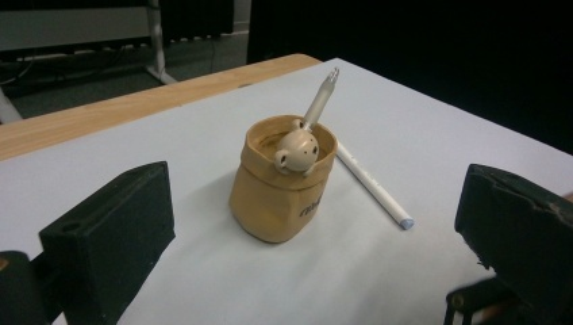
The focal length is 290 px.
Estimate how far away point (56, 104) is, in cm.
138.5
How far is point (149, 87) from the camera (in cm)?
165.3
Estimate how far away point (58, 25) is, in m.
1.322
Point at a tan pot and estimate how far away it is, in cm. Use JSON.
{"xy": [275, 198], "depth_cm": 21.4}
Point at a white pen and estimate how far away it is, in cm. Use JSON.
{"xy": [383, 197], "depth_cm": 29.6}
